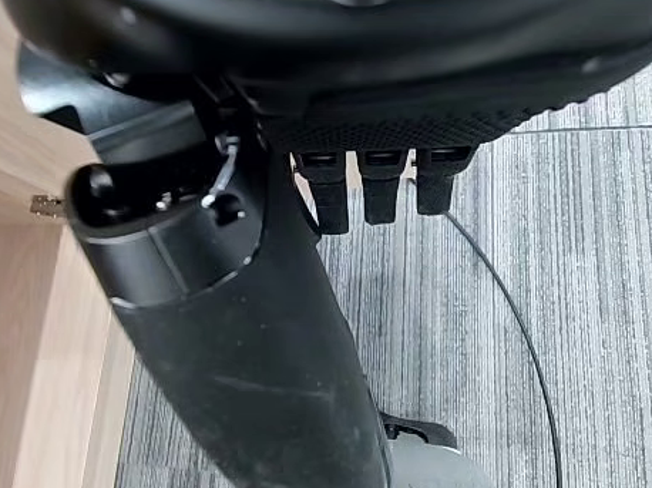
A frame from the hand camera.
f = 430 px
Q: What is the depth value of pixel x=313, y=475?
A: about 9.9 centimetres
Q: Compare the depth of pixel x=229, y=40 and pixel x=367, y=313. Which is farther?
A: pixel x=367, y=313
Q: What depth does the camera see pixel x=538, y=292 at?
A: about 55.7 centimetres
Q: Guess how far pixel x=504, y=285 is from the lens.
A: about 56.7 centimetres
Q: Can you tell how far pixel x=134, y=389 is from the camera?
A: about 62.8 centimetres
